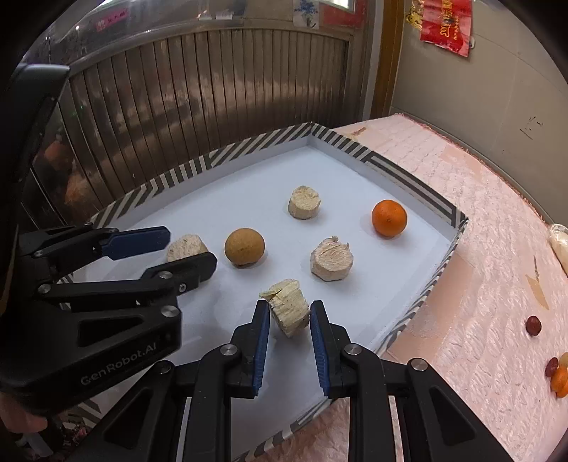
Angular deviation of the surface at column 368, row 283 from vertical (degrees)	90°
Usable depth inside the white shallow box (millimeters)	31 millimetres
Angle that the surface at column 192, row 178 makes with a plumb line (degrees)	1°
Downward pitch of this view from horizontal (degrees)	47°
